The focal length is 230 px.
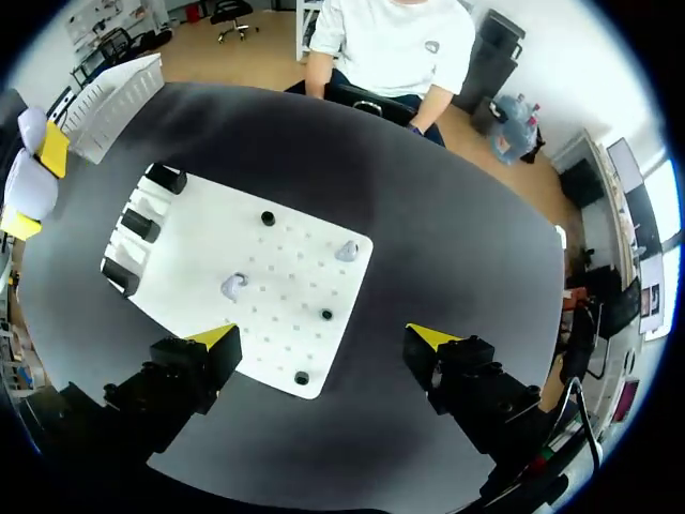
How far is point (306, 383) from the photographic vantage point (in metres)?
0.16

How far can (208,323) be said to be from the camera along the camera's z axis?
0.583 ft

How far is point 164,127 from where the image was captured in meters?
0.24

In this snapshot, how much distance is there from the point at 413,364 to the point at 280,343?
123 mm

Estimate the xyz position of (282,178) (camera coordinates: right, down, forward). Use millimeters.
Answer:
(-51, -76, 230)

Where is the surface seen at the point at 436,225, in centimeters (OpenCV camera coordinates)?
(11.8, -2.7, 23.2)

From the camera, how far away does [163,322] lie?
0.17 meters

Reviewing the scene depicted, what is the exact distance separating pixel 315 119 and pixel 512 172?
183.3cm

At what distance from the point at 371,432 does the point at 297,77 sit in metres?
1.88

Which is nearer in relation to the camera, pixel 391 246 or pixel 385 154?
pixel 391 246

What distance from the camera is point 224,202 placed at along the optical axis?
210 millimetres

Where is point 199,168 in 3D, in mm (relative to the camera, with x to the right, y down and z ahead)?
(-156, -97, 226)

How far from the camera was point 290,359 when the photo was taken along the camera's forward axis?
17.8cm

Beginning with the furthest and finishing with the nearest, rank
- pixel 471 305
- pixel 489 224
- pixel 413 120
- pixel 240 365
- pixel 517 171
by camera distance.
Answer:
pixel 517 171, pixel 413 120, pixel 489 224, pixel 471 305, pixel 240 365

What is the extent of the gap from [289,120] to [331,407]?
0.33m

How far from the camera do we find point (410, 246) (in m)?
0.22

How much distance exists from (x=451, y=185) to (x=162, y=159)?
1.261 ft

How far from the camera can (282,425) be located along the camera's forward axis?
6.44 inches

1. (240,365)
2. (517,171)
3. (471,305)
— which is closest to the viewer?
(240,365)

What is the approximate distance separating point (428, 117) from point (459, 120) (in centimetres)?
122.2

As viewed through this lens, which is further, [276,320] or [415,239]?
[415,239]

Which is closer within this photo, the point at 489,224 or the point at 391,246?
the point at 391,246

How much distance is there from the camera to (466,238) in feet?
0.76
